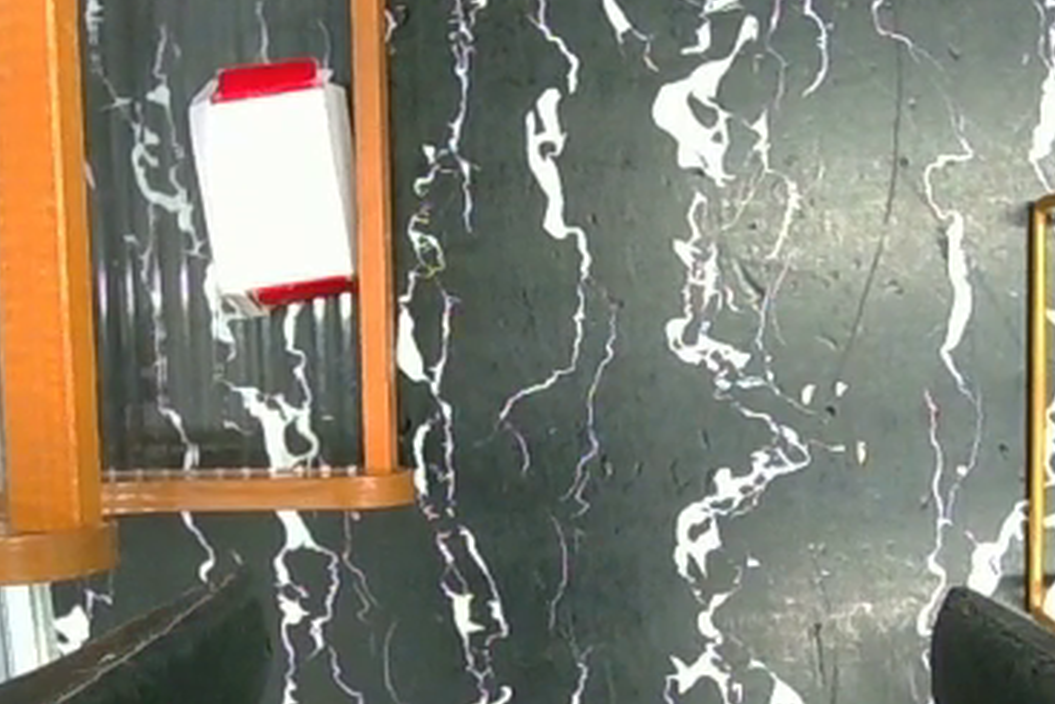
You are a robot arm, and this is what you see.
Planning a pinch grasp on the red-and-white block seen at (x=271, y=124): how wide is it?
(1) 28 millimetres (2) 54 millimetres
(2)
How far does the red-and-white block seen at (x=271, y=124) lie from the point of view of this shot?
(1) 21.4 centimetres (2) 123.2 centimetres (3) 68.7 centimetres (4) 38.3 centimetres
(4)
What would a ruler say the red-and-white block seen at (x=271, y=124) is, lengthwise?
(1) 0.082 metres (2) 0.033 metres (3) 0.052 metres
(1)
